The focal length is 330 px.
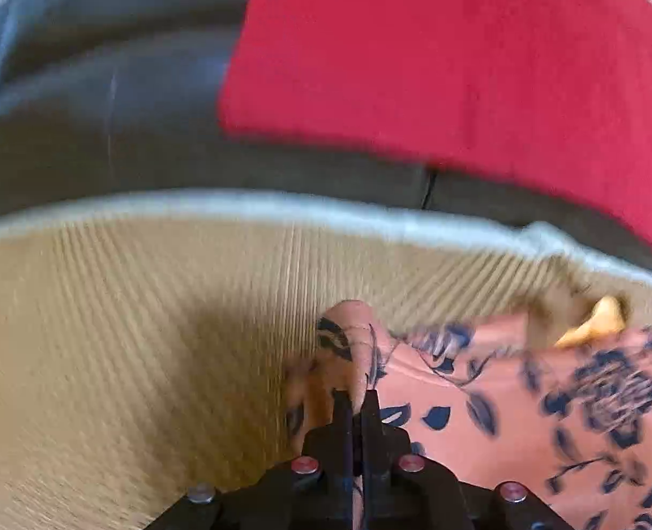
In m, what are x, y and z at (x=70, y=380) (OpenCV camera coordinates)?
(-0.195, 0.077, 0.182)

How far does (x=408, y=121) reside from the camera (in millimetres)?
323

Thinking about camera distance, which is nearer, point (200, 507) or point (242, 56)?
point (200, 507)

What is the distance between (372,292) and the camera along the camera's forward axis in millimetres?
266

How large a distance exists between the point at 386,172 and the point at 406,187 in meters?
0.03

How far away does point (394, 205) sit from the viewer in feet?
1.21

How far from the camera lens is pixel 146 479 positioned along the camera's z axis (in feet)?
0.49

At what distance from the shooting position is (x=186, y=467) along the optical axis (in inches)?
6.28

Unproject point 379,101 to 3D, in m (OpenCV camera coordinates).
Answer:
(0.052, -0.174, 0.314)

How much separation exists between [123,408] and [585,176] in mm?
556

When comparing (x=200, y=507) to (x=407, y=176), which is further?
(x=407, y=176)

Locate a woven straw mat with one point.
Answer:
(110, 365)

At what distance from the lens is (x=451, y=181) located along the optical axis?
355 mm

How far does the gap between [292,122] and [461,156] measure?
18.9cm

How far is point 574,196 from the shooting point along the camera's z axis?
0.35 m

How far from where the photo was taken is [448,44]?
0.29 meters

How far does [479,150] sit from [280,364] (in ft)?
1.02

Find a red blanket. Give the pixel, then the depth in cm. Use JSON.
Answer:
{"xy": [458, 70], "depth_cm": 29.6}

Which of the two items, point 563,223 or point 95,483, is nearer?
point 95,483

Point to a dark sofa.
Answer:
(100, 134)
